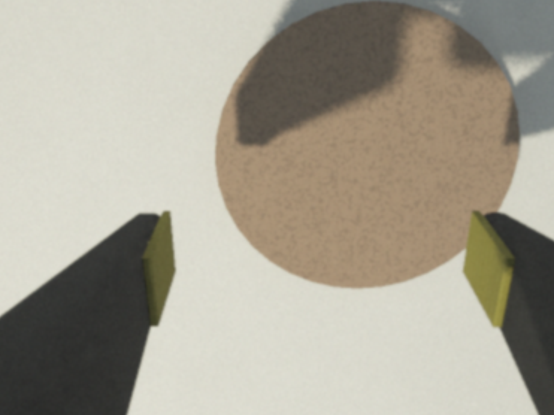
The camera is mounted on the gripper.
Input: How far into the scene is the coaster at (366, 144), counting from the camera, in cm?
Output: approx. 18.4 cm
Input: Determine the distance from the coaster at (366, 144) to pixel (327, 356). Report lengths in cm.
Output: approx. 9.1 cm
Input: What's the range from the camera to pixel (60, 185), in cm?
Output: approx. 19.5 cm
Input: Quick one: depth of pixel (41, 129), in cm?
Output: approx. 18.6 cm
